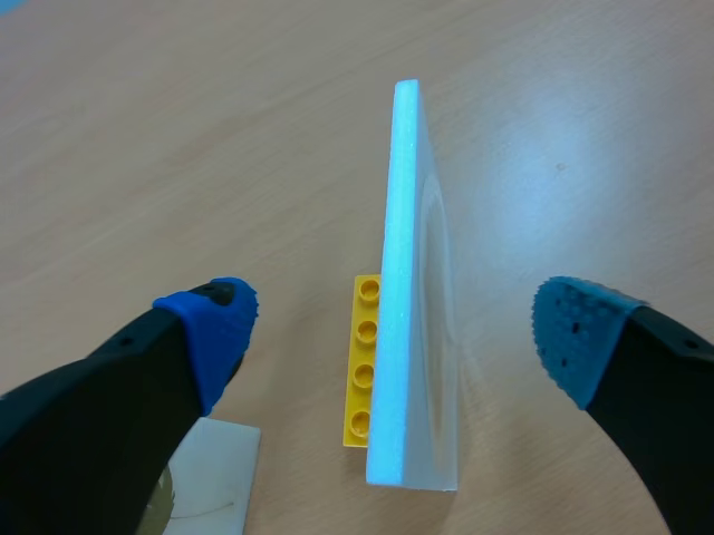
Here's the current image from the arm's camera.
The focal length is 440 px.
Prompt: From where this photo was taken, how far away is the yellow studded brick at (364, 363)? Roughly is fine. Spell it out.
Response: Six inches

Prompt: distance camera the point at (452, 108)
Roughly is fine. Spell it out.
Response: Eight inches

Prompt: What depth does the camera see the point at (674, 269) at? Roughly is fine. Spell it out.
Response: Six inches

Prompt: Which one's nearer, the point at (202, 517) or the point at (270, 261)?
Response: The point at (202, 517)

